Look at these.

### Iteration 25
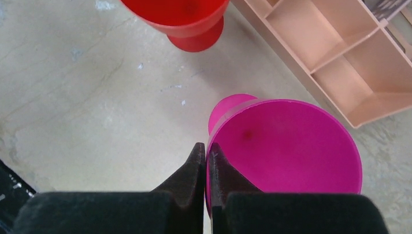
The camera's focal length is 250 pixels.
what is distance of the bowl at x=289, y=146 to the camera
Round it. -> 6 inches.
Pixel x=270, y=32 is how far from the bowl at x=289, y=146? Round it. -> 6 inches.
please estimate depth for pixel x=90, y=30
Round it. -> 13 inches.
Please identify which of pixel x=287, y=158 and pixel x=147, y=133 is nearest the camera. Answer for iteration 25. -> Pixel x=287, y=158.
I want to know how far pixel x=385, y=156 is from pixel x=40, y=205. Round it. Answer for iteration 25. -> 15 inches.

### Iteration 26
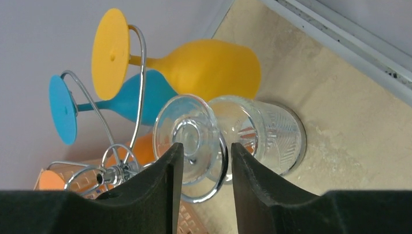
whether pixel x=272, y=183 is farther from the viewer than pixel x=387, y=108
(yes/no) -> No.
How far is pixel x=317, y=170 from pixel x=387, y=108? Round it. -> 6 inches.
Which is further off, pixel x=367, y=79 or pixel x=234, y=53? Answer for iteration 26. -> Pixel x=367, y=79.
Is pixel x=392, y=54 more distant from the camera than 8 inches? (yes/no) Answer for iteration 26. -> Yes.

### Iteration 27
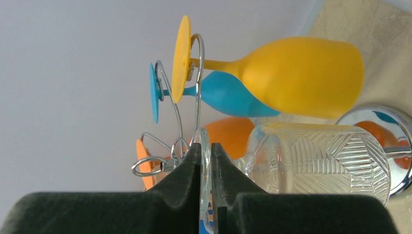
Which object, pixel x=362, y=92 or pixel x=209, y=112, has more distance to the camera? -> Pixel x=209, y=112.
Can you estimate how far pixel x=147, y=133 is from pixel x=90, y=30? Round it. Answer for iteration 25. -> 6 inches.

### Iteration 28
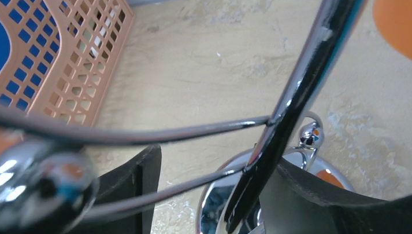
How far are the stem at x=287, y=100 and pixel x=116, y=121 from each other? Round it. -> 12 inches.
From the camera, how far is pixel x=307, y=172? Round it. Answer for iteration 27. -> 5 inches.

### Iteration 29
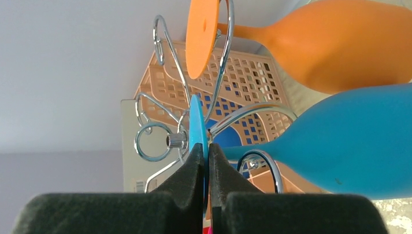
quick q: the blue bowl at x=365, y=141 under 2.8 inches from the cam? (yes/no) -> No.
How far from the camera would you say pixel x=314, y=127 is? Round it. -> 6 inches.
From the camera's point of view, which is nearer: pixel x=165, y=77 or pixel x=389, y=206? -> Pixel x=389, y=206.

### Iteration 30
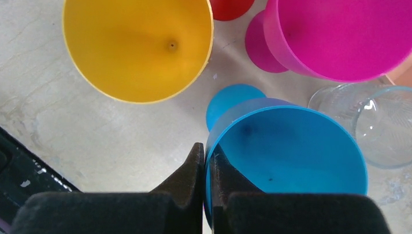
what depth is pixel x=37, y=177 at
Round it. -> 13 inches.
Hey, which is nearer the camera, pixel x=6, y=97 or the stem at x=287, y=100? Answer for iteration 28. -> The stem at x=287, y=100.
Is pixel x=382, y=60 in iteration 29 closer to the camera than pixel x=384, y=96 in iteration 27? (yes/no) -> Yes.
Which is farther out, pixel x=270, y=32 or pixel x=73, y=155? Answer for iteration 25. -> Pixel x=73, y=155.
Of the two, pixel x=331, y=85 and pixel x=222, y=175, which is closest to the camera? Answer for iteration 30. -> Pixel x=222, y=175.
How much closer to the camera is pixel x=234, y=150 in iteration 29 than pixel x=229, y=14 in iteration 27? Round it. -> 13 inches.
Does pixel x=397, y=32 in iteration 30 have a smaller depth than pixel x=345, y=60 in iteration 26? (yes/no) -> Yes.
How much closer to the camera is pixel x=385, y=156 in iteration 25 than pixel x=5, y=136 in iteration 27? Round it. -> 6 inches.
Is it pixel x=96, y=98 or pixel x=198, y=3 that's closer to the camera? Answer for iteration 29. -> Pixel x=198, y=3.
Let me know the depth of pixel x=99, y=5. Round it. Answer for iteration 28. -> 14 inches.
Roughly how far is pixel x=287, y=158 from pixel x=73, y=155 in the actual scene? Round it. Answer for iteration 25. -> 12 inches.
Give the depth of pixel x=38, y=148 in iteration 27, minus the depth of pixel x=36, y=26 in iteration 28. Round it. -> 6 inches.
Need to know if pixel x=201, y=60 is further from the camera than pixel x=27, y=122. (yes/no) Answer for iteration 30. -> No.
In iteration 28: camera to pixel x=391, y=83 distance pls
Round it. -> 10 inches.
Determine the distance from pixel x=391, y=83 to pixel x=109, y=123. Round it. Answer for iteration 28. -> 13 inches.
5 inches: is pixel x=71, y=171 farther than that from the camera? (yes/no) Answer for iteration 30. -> Yes.
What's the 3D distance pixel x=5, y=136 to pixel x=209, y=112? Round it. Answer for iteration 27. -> 16 inches.
